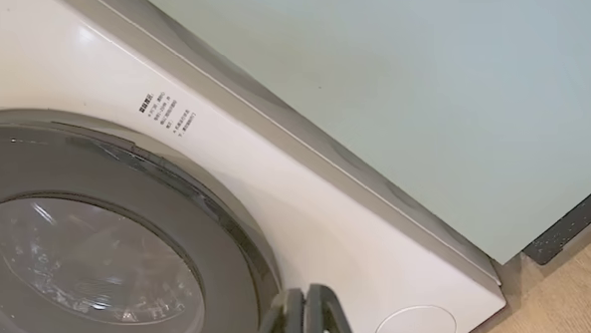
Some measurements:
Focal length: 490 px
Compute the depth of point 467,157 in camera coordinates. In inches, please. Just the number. 20.5
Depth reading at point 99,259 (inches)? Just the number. 23.0
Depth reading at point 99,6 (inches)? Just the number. 17.2
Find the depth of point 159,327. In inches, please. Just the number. 25.6
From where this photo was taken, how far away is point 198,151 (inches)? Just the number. 19.6
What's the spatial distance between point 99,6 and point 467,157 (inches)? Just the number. 15.2
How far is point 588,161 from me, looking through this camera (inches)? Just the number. 21.0
